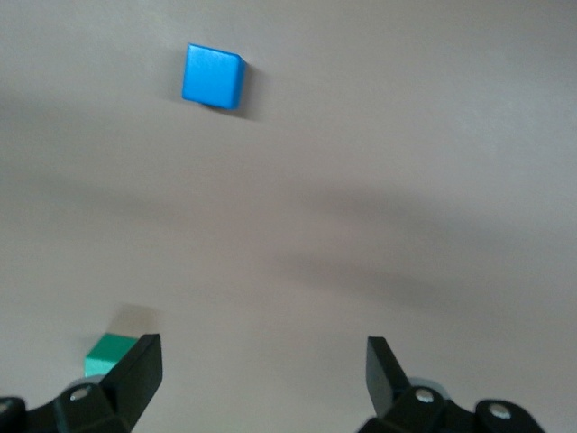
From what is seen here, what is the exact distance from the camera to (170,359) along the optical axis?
48.2cm

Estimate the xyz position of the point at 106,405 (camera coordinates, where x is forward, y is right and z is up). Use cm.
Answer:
(10.4, -5.5, -5.7)

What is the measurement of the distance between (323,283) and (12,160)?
0.395m

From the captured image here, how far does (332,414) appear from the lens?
1.683 feet

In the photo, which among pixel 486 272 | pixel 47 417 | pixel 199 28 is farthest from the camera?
pixel 486 272

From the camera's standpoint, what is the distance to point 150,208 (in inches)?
16.37

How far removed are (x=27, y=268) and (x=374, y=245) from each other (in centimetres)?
44.0

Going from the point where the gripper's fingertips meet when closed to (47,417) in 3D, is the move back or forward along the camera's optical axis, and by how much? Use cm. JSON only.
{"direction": "back", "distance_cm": 6.2}

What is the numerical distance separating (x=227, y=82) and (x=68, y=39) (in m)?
0.182

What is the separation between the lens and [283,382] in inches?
19.48

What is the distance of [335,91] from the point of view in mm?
375

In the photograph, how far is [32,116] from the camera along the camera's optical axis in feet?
1.258

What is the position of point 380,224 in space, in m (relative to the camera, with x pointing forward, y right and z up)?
(0.421, 0.107, -0.008)

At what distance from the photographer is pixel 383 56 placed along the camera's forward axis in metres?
0.364

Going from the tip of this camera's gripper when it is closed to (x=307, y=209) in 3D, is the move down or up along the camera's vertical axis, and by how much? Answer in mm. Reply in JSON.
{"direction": "up", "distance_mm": 69}

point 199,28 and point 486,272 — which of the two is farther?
point 486,272

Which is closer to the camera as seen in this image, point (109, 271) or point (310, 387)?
point (109, 271)

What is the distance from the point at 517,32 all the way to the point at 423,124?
0.126 m

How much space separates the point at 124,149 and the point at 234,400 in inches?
14.80

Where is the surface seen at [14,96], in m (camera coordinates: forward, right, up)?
(0.377, -0.301, 0.133)

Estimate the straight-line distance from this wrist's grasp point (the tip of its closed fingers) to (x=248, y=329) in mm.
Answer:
320

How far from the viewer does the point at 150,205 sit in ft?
1.359

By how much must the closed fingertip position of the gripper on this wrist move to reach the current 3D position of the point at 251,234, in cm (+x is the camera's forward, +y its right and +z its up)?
(26.1, -3.6, 4.0)

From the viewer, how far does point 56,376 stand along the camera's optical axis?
0.492 metres

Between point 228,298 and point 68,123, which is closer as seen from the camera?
point 68,123

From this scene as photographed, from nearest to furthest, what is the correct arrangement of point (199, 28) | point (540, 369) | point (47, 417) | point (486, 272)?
point (47, 417), point (199, 28), point (486, 272), point (540, 369)

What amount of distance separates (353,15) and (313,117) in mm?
108
